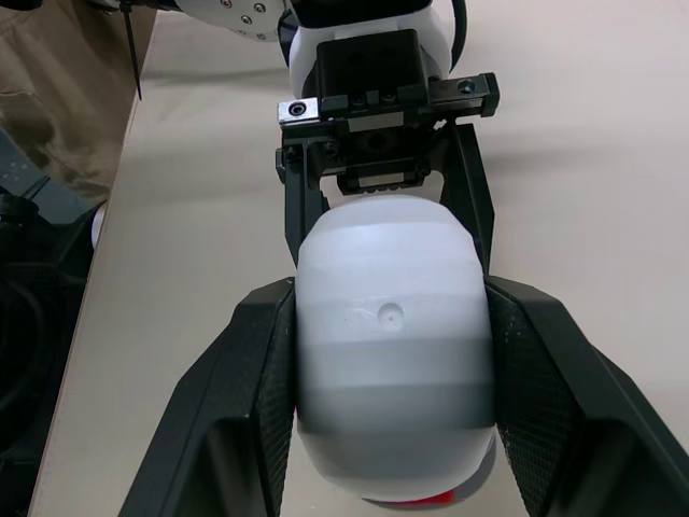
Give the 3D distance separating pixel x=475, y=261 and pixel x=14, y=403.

32 centimeters

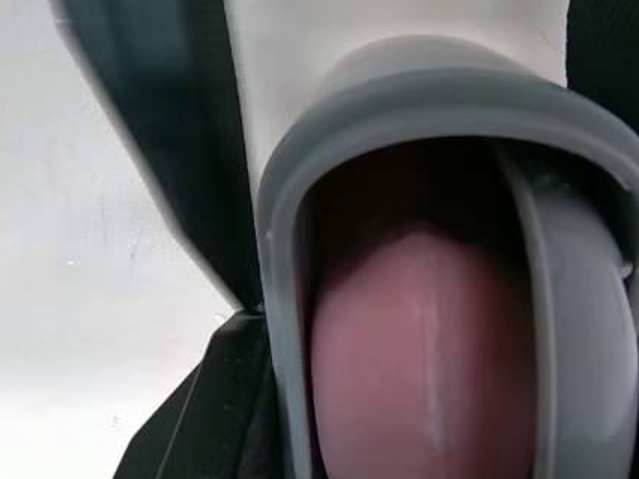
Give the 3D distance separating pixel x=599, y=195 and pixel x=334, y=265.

3 centimeters

